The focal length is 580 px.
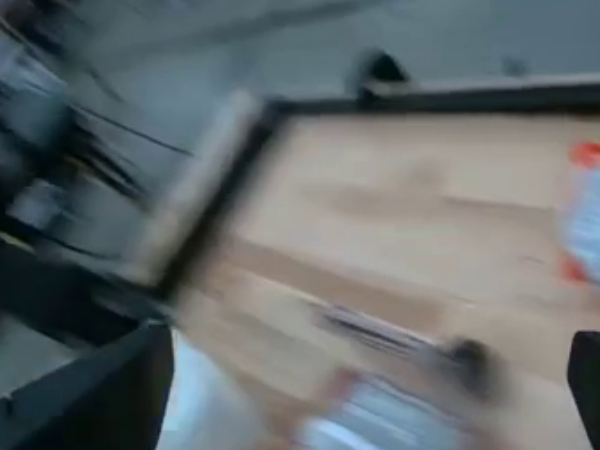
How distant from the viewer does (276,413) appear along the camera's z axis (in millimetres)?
524

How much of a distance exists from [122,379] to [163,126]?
3767mm

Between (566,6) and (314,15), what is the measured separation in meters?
1.575

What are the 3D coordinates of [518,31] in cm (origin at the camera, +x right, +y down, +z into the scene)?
(76.0, -67.0, 201.7)

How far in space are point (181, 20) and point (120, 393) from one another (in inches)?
199.94

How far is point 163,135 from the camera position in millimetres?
3623

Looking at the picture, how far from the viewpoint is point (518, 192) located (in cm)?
48.7

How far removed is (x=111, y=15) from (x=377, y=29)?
3.642 m

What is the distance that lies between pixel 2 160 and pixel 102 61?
550.9cm

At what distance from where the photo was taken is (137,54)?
5.089 meters

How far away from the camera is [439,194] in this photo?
1.797 feet

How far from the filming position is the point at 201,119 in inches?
133.59

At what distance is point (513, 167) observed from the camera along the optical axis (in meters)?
0.507

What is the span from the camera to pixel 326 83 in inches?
105.23

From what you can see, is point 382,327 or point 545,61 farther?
point 545,61

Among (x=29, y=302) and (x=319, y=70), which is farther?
(x=319, y=70)

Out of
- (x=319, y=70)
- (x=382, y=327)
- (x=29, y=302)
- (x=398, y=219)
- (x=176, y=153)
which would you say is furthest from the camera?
(x=176, y=153)

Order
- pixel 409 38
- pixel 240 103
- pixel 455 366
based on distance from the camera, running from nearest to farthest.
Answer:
1. pixel 455 366
2. pixel 240 103
3. pixel 409 38

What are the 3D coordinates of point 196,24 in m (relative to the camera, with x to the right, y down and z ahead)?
(-0.775, -1.503, 4.476)

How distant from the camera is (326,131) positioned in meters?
0.739

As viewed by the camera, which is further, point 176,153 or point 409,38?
point 176,153

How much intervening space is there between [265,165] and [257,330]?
26.0cm

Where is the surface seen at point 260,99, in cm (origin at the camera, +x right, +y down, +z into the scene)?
(-5.6, -18.1, 85.8)
